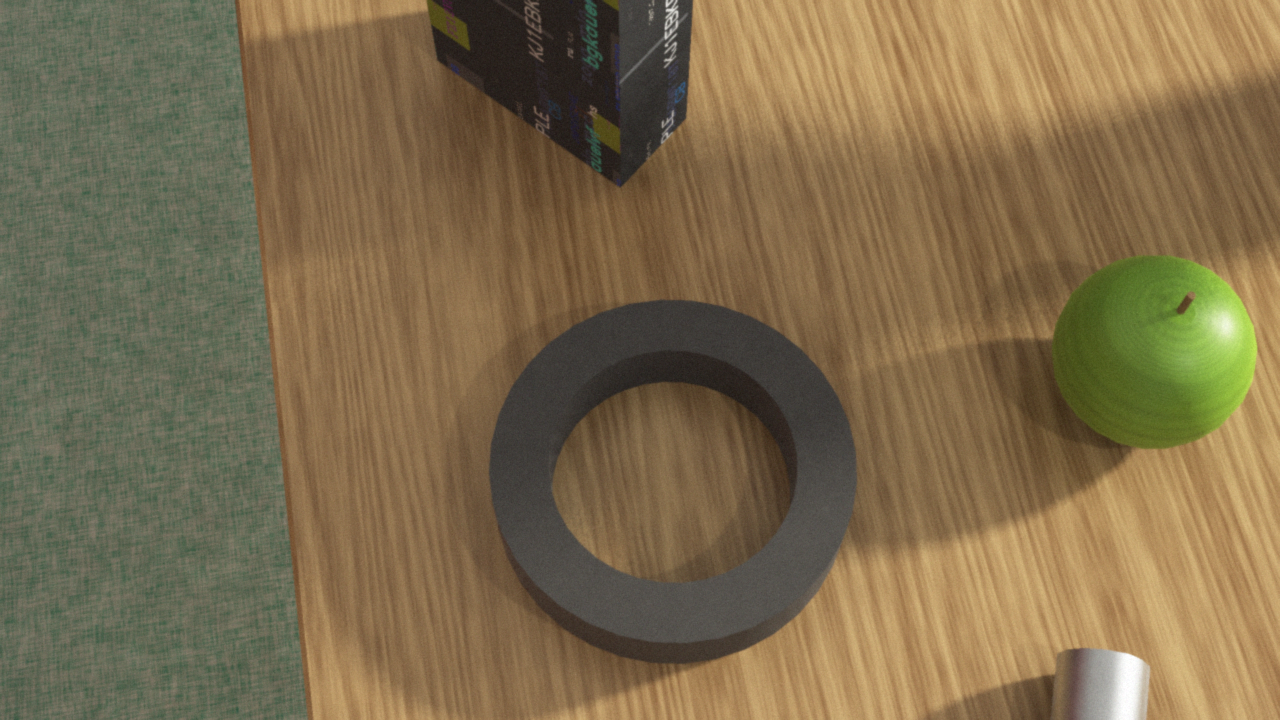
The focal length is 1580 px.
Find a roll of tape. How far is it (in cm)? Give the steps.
Position in the image: (717, 365)
Endpoints: (490, 482), (856, 482)
Size in the image = 856 − 490 = 366 px
True size ≈ 11.1 cm
Depth = focal length × true size ÷ size in the image = 1580 × 11.1 ÷ 366 = 47.9 cm
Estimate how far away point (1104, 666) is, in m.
0.454
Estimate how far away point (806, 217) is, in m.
0.547
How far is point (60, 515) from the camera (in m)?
1.238
